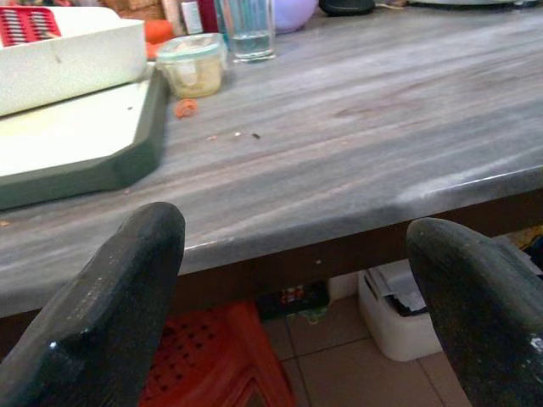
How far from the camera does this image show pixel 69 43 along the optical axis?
0.917 ft

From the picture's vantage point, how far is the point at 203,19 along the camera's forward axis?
1.929ft

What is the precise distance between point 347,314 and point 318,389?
22.0 centimetres

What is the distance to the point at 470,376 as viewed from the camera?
0.073m

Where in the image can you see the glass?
(248, 30)

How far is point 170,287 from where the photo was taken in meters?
0.088

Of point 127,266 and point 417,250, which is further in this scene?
point 417,250

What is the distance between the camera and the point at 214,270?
0.159 m

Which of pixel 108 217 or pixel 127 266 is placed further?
pixel 108 217

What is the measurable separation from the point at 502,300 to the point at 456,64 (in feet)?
1.027

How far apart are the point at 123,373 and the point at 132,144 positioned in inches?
6.10

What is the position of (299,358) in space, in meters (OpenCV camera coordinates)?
(0.064, 0.394, 0.873)

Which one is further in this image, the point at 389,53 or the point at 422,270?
the point at 389,53

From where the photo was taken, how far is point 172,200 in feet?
0.597

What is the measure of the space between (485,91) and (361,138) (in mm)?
117

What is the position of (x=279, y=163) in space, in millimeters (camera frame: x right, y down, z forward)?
(3, -23, 202)

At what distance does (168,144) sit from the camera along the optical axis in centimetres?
24.1

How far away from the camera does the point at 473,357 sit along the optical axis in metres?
0.071
